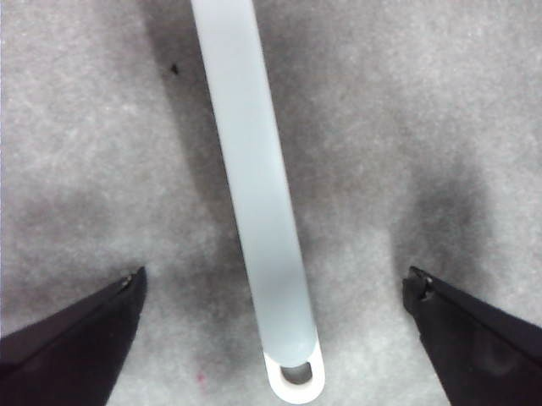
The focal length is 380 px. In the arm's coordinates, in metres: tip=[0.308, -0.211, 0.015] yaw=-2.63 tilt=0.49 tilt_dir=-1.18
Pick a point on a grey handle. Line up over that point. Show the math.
Grey handle: pixel (253, 185)
Going straight down, the gripper lands at: (277, 281)
Offset right in the picture ≈ -0.009 m
Offset up in the picture ≈ 0.031 m
Picture right, in the arm's axes = (cos(yaw), sin(yaw)) = (cos(-2.63), sin(-2.63)) = (-0.872, -0.490)
Picture up, in the arm's axes = (-sin(yaw), cos(yaw)) = (0.490, -0.872)
Move = offset right × picture right + offset up × picture up = -0.009 × (-0.872, -0.490) + 0.031 × (0.490, -0.872) = (0.023, -0.023) m
Goal = tip + move = (0.308, -0.211) + (0.023, -0.023) = (0.331, -0.234) m
Length of the move = √(0.023² + (-0.023)²) = 0.033 m
Lined up to begin with (within 0.02 m)? 0.033 ≥ 0.02, so no
